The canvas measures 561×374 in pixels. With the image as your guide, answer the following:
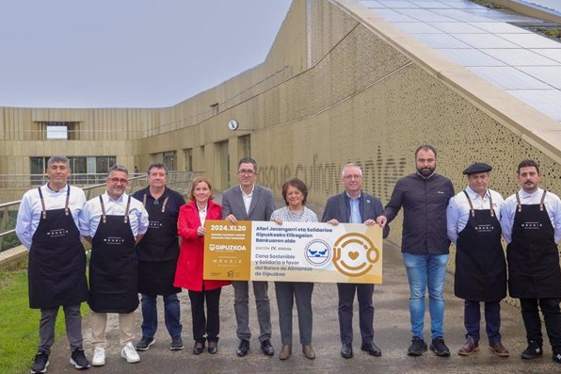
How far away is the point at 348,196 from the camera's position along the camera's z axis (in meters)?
5.45

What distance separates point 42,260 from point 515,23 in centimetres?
1502

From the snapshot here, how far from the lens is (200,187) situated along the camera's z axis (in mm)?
5419

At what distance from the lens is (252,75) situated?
1402 inches

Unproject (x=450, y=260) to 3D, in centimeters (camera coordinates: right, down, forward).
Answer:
(260, 112, 872)

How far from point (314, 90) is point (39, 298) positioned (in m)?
16.5

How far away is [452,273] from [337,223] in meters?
4.12

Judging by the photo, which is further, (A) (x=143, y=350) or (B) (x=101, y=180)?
(B) (x=101, y=180)

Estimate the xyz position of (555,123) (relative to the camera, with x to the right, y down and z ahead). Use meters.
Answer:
(3.26, -0.75, 6.71)

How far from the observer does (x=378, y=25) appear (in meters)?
13.5

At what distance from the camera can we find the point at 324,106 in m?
19.2

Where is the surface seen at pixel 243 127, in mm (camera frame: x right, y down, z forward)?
(-1935, -3095, 30058)

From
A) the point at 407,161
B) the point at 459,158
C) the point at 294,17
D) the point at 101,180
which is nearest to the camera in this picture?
the point at 459,158

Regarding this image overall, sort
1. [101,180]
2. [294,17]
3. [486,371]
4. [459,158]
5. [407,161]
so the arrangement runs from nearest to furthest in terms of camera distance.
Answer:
1. [486,371]
2. [459,158]
3. [407,161]
4. [294,17]
5. [101,180]

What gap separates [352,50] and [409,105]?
17.1 feet

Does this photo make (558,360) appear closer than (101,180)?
Yes

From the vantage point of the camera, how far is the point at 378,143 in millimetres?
12959

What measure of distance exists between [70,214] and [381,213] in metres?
2.79

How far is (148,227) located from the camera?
212 inches

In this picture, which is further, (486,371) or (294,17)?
(294,17)

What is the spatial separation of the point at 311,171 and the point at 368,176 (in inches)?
265

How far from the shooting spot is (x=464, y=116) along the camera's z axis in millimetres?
8249

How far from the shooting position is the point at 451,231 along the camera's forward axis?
17.3 ft
